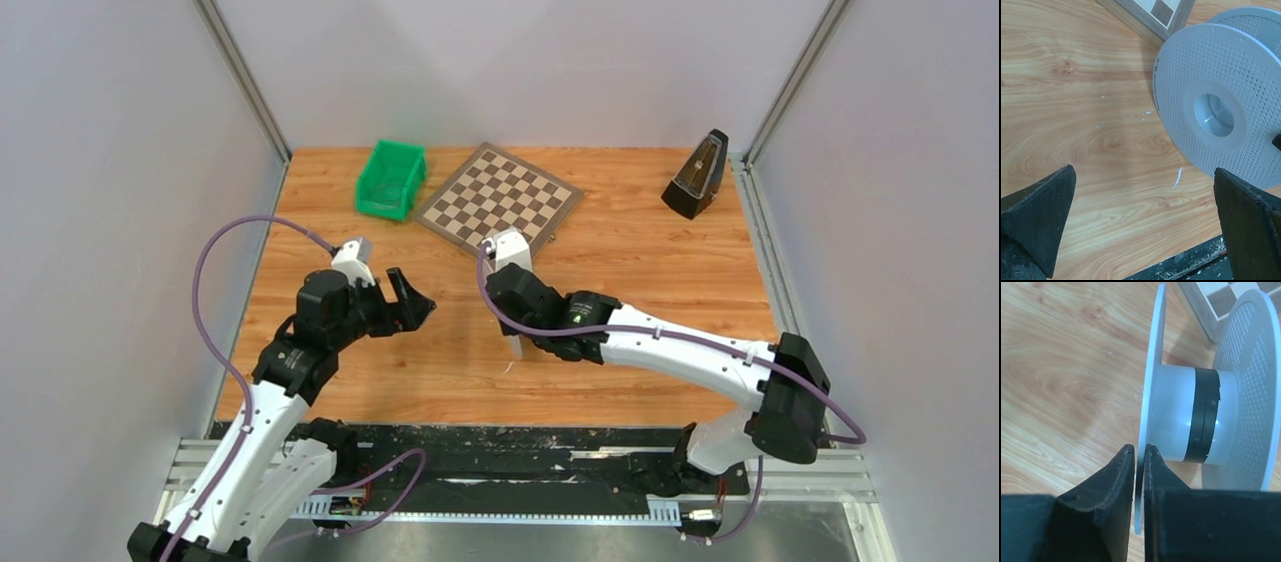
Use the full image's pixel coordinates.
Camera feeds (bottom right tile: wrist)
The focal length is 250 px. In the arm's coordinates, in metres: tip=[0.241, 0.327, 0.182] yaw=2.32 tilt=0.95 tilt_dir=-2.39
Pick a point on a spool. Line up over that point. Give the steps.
Spool: at (1176, 422)
Where the gripper would land: (1144, 445)
Offset right in the picture ≈ 0.026 m
Offset up in the picture ≈ 0.019 m
Picture right, in the arm's axes = (cos(yaw), sin(yaw)) = (cos(2.32), sin(2.32)) = (-0.681, 0.732)
Picture up, in the arm's axes = (-sin(yaw), cos(yaw)) = (-0.732, -0.681)
Move = offset right × picture right + offset up × picture up = 0.026 × (-0.681, 0.732) + 0.019 × (-0.732, -0.681) = (-0.032, 0.006) m
Goal = tip + move = (0.241, 0.327) + (-0.032, 0.006) = (0.209, 0.333) m
Distance to move = √((-0.032)² + 0.006²) = 0.033 m
Lined up to begin with (within 0.02 m)? 0.033 ≥ 0.02, so no
